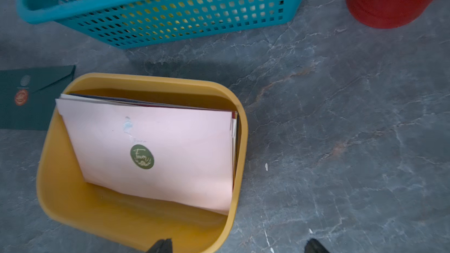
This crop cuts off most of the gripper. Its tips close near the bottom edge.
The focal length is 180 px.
Relative to the jaws, the side-to-side position of the cream envelope is 4.0in to the left.
The lateral and vertical move bringing the gripper in line with the red cup is 6.2in to the right and 4.9in up.
The approach-axis offset between the TCP and the red cup is 7.0in.
In the pointing direction, the distance still to close between the jaws and the cream envelope is 4.6in.
